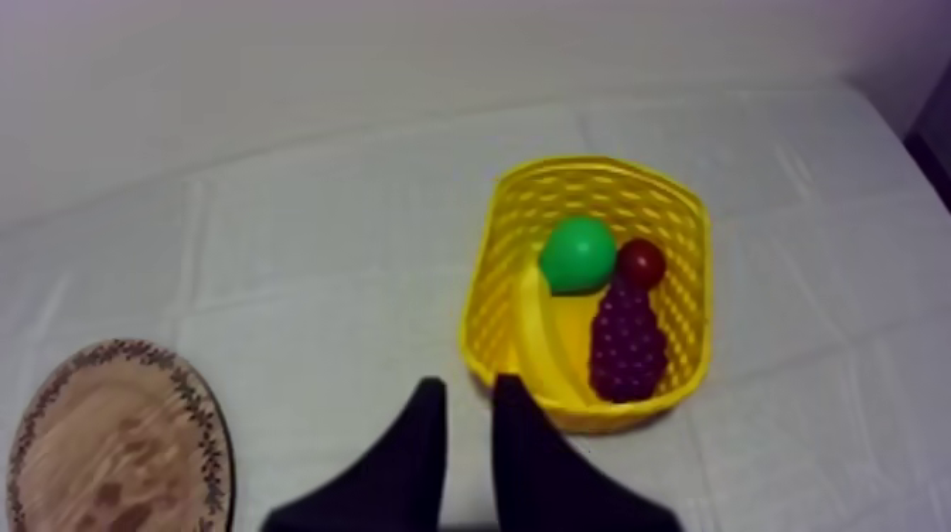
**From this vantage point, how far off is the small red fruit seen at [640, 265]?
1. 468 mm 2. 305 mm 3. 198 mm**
1

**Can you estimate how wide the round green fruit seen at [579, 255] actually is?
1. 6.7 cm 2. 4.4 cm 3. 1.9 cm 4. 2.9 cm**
1

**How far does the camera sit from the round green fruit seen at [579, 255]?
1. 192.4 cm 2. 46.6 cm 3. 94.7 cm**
2

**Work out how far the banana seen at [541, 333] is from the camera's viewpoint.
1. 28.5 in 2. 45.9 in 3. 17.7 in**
3

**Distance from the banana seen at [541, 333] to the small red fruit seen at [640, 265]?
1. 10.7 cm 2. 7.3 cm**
1

